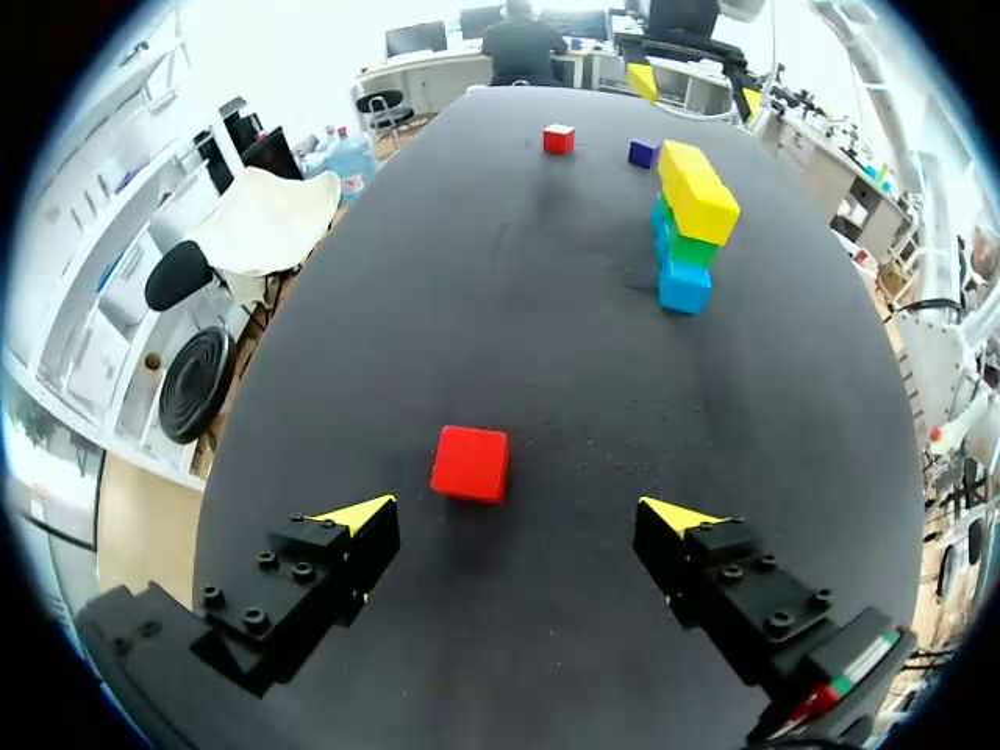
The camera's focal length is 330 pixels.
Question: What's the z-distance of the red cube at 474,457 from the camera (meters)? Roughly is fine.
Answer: 0.14m

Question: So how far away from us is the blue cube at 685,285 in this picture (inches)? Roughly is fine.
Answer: 8in

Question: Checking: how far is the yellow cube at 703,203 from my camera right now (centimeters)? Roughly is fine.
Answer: 14cm

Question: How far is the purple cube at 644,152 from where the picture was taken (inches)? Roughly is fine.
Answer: 12in

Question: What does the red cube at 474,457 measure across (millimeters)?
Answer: 33mm

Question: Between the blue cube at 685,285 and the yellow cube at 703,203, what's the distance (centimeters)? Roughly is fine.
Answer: 6cm

